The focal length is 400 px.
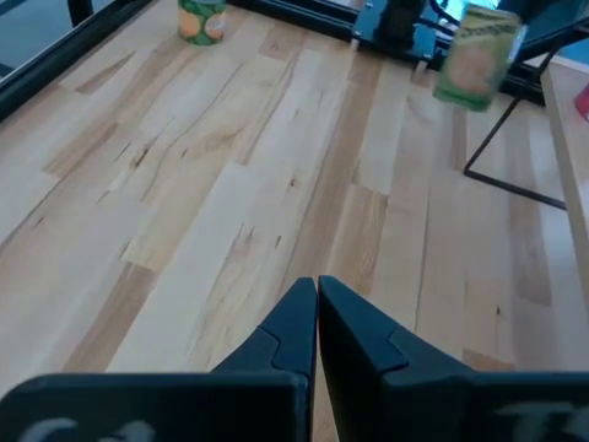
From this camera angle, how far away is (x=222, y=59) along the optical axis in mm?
535

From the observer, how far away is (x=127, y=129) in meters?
0.424

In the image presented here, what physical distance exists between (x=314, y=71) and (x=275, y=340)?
0.542 meters

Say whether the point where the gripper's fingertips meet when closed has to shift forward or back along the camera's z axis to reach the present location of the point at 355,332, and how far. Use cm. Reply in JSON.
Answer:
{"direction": "back", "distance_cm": 3.7}

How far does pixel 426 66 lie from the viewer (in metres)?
0.622

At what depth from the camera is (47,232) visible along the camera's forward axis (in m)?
0.333

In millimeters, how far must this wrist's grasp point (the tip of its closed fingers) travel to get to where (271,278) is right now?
245

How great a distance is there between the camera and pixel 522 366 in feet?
1.143

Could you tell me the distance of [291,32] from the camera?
2.006 feet

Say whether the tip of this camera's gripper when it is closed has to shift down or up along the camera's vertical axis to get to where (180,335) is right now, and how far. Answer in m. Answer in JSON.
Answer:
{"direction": "down", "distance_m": 0.069}

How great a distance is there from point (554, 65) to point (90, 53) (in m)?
0.516

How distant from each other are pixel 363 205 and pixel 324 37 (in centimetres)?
33.6

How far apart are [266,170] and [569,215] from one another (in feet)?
0.888

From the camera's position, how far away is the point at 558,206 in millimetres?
486

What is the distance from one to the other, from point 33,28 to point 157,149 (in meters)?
2.121

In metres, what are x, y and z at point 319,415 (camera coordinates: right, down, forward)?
(0.018, 0.144, 0.292)

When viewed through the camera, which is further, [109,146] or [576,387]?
[109,146]

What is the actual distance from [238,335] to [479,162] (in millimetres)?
376

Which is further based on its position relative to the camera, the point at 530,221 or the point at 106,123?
the point at 530,221

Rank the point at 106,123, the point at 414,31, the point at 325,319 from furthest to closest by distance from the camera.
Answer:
the point at 414,31 > the point at 106,123 > the point at 325,319

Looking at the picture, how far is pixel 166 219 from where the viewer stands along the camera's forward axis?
366mm

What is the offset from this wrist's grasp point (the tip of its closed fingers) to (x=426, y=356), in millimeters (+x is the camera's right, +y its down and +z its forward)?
(15, 1, -46)

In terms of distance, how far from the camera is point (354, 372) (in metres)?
0.072

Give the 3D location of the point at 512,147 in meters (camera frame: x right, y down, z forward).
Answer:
(0.290, -0.097, 0.540)

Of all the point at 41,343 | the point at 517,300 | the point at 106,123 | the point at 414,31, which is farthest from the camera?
the point at 414,31

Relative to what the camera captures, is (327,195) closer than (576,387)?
No

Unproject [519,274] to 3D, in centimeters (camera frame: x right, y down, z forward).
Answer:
(22.9, 5.4, 41.1)
